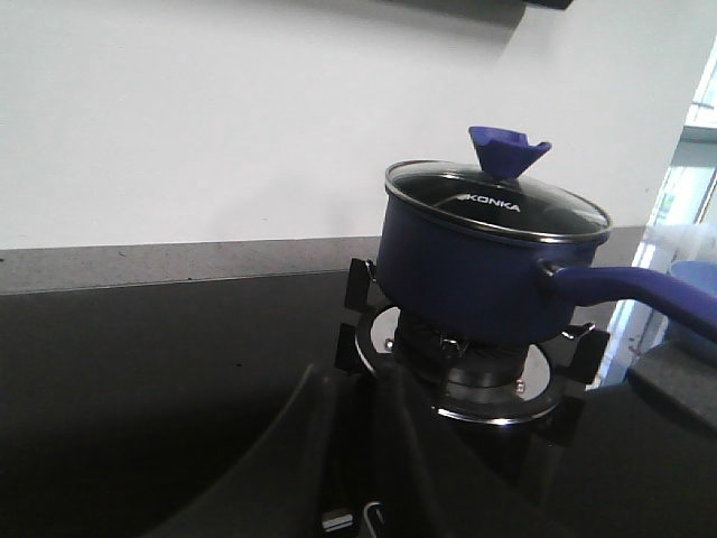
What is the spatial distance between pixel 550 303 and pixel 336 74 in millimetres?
351

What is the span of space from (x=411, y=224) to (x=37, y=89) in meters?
0.362

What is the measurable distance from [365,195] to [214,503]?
2.047ft

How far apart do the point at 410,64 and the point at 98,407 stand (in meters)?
0.466

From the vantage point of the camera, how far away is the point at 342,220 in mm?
684

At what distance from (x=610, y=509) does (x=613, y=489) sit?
20mm

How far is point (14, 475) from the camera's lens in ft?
1.031

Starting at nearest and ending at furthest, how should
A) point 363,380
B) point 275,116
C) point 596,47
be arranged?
1. point 363,380
2. point 275,116
3. point 596,47

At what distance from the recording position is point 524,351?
0.435 meters

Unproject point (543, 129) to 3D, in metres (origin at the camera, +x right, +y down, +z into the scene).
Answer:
(0.251, -0.159, 0.754)

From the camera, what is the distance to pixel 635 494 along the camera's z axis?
36.7 cm

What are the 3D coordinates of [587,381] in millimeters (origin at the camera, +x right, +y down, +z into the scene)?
(192, 114, 468)

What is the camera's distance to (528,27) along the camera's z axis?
0.671 metres

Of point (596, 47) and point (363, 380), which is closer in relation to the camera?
point (363, 380)

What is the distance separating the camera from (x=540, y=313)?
0.377 metres

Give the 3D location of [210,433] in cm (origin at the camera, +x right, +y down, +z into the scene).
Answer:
(-9.8, 12.3, 36.6)

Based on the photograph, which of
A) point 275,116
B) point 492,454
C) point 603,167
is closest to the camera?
point 492,454

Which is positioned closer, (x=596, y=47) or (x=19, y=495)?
(x=19, y=495)

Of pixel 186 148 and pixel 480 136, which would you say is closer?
pixel 480 136

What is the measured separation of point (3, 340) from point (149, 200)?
202mm

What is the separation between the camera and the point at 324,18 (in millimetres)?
566

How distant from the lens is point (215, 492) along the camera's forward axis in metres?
0.069

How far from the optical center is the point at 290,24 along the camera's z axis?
1.820 ft
